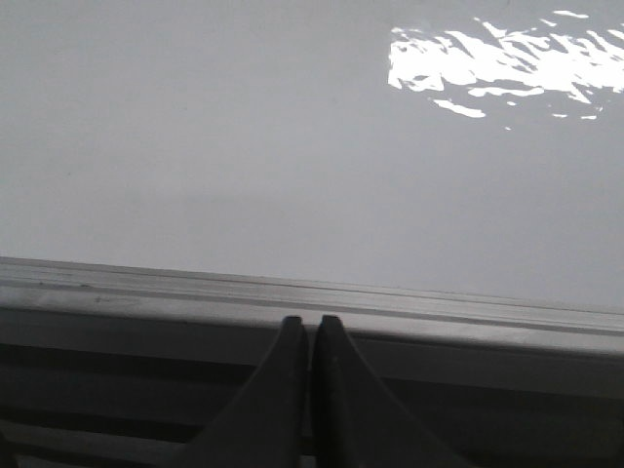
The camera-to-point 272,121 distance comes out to 20.5 cm.
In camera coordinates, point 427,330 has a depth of 17.4 cm.
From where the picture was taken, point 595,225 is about 19.5 cm away.
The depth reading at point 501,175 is 19.9 cm.
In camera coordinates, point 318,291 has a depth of 18.9 cm.
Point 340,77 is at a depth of 20.7 cm.
